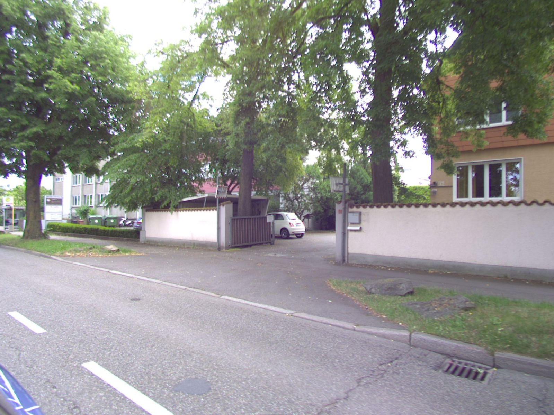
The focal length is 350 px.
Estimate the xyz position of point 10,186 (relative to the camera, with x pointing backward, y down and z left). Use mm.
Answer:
(-60983, -3632, 47036)

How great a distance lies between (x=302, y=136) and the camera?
8.74 meters

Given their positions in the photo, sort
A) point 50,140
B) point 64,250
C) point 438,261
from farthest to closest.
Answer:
point 50,140, point 64,250, point 438,261

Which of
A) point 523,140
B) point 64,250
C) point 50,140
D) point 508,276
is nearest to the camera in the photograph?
point 508,276

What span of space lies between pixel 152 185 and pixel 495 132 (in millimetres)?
16233

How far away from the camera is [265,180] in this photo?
1983cm

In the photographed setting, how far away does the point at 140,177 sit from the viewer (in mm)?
16261

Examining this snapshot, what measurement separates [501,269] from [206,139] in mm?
14958

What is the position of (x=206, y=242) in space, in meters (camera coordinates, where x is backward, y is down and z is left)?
(-14.96, 1.50, 3.05)

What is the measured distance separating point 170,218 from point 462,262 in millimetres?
12822

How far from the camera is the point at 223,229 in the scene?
14196 mm

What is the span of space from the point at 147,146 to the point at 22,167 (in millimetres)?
8519

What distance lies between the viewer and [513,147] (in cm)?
1551

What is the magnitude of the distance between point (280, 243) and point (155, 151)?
8326 millimetres

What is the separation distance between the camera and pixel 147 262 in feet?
37.8

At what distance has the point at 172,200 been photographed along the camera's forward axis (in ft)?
54.4

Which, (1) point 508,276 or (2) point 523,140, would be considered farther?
(2) point 523,140

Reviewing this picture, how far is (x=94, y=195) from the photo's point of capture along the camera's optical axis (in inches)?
1947

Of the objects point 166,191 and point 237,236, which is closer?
point 237,236

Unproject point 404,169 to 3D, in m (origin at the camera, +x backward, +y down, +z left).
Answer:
(-14.40, -1.54, -5.34)

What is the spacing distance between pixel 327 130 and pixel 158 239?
11.9 metres

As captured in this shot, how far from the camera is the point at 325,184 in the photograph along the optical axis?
2561cm
